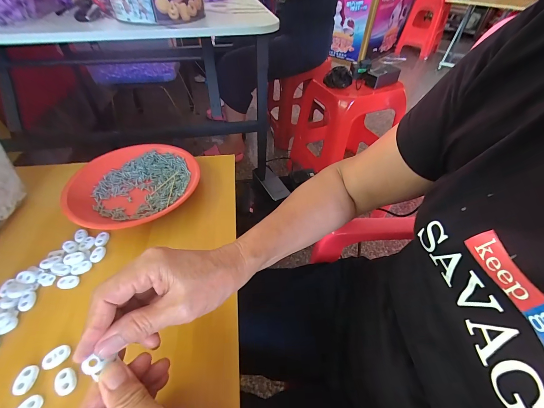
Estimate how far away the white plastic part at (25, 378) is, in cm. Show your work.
Endpoints: (36, 365), (14, 395)
Physical size ~ 3.4 cm
Apparent size = sqrt((36 - 14)**2 + (395 - 365)**2) = 37 px
Focal length ~ 250 px
Depth = focal length * physical size / apparent size = 250 * 3.4 / 37 = 23.0 cm
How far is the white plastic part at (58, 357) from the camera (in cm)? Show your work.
Endpoints: (41, 367), (70, 347)
Physical size ~ 3.4 cm
Apparent size = sqrt((70 - 41)**2 + (367 - 347)**2) = 35 px
Depth = focal length * physical size / apparent size = 250 * 3.4 / 35 = 24.3 cm
